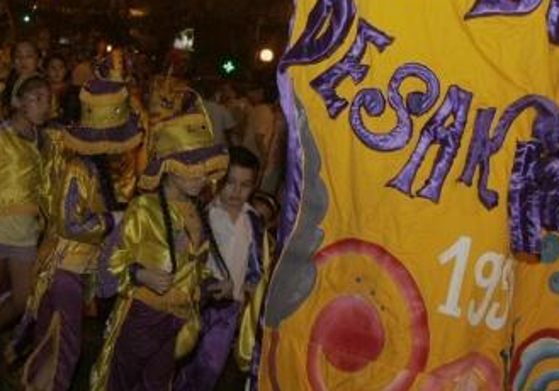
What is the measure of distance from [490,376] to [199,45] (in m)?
25.1

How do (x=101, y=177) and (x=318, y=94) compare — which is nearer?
(x=318, y=94)

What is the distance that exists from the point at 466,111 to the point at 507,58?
14 centimetres

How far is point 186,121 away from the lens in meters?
4.56

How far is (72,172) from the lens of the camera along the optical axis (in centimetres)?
521

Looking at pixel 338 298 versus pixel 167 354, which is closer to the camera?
pixel 338 298

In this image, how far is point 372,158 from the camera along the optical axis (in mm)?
2203

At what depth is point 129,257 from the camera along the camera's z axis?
451 centimetres

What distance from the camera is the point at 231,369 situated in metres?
8.01

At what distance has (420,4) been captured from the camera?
2175mm

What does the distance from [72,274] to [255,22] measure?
718 inches

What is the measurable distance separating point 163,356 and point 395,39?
2.78 metres

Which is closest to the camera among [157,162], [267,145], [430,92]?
[430,92]

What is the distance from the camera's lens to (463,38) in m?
2.18

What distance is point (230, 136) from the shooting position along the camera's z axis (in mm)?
12582

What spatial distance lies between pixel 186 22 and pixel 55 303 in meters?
23.2

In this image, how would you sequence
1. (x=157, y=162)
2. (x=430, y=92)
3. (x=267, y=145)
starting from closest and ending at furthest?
(x=430, y=92), (x=157, y=162), (x=267, y=145)

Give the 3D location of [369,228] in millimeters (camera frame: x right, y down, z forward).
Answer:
(198, 72, 2213)

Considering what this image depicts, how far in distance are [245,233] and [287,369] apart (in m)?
2.65

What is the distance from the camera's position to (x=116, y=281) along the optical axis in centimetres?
450

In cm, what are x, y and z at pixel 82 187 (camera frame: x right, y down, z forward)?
(-102, -4, 521)

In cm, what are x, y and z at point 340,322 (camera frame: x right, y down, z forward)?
(13, 28, 223)

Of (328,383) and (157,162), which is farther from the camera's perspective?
(157,162)
